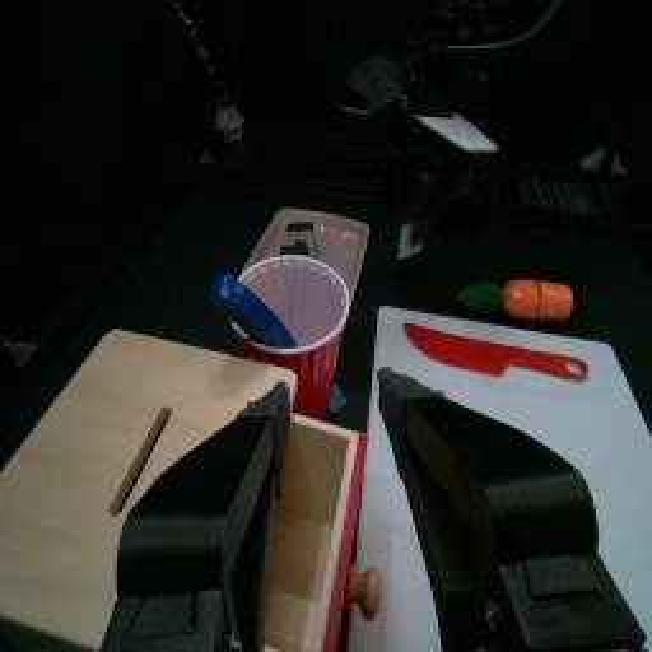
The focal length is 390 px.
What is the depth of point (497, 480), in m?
0.075
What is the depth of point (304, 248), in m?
0.518
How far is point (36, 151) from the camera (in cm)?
38.3
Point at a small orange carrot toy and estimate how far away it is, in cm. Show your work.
Position in the image: (536, 299)
Edge pixels: (462, 300), (571, 300)
Size in pixels = 571 − 462 = 109 px
Actual size ≈ 12.1 cm
Depth = focal length × actual size ÷ size in pixels = 390 × 12.1 ÷ 109 = 43.3 cm
